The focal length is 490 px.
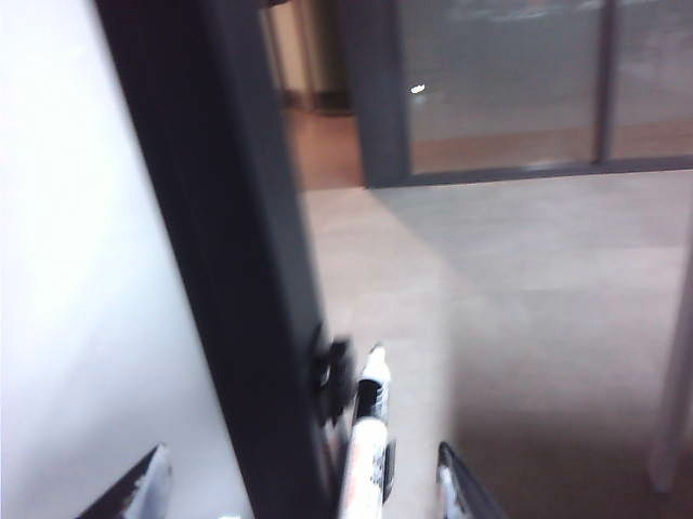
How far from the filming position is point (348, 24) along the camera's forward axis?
2593 millimetres

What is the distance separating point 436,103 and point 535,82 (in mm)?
514

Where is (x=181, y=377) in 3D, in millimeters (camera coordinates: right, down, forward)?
(-59, 41, 169)

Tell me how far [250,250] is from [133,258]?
4.7 cm

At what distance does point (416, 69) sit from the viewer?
2.653 m

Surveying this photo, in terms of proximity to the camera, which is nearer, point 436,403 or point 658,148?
point 436,403

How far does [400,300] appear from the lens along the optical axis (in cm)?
189.0

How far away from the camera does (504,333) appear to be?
64.06 inches

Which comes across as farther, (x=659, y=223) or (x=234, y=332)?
(x=659, y=223)

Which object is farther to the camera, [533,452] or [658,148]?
[658,148]

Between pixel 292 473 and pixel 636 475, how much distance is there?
1.229 meters

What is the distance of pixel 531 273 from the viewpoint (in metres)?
1.956

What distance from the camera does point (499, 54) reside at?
255.7 cm

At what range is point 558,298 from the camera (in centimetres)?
177.1

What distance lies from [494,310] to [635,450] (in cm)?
65.9

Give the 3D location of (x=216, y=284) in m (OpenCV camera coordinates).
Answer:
(-0.037, 0.007, 0.134)

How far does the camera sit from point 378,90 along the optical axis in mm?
2734

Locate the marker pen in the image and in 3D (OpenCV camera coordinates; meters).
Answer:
(363,453), at (0.004, 0.074, 0.185)
